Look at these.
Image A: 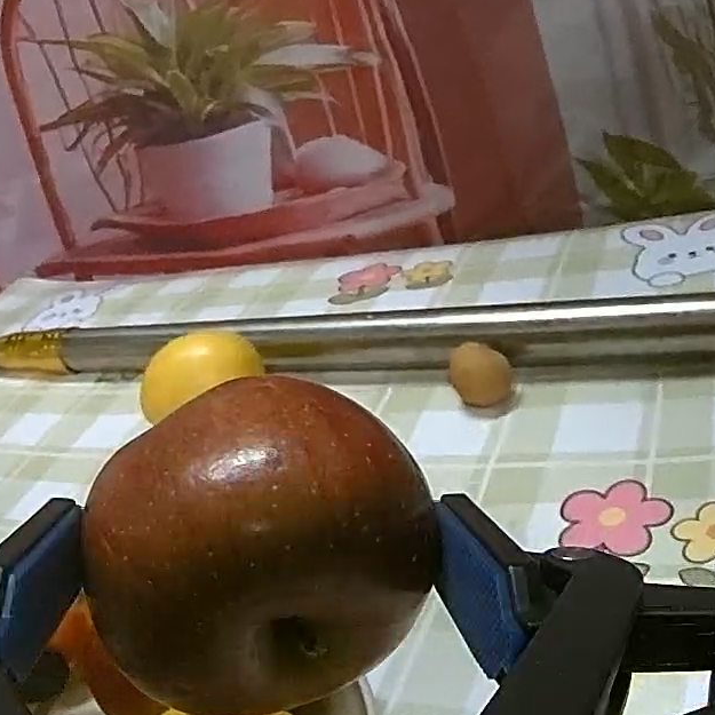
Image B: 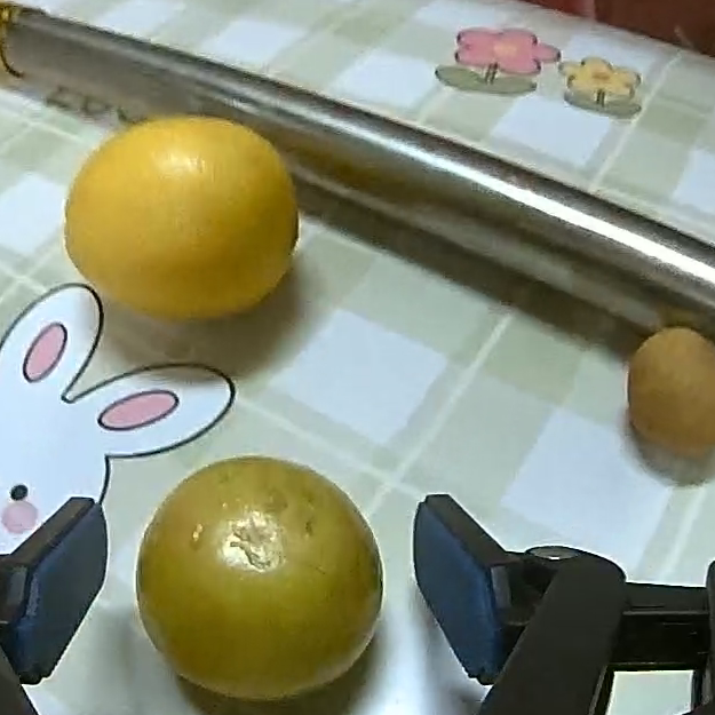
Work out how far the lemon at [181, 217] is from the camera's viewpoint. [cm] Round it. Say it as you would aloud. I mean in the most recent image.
Twenty centimetres.
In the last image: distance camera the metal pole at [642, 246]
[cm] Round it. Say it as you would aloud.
Twenty centimetres.
